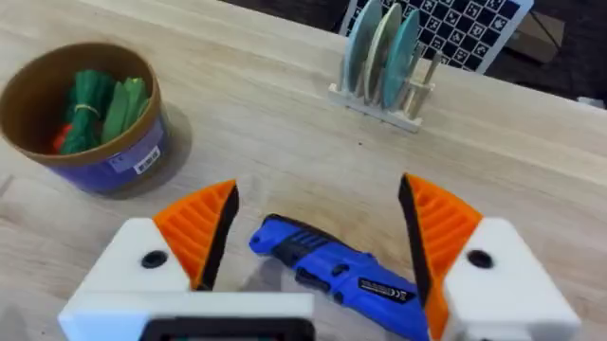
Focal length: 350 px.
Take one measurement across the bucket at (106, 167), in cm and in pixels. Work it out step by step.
Physical span ~ 15.3 cm
Edges: (67, 45), (95, 191)
Span in the image = sqrt((95 - 67)**2 + (191 - 45)**2) = 149 px
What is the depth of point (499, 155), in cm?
44.3
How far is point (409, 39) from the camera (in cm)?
38.7
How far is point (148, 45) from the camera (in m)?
0.499
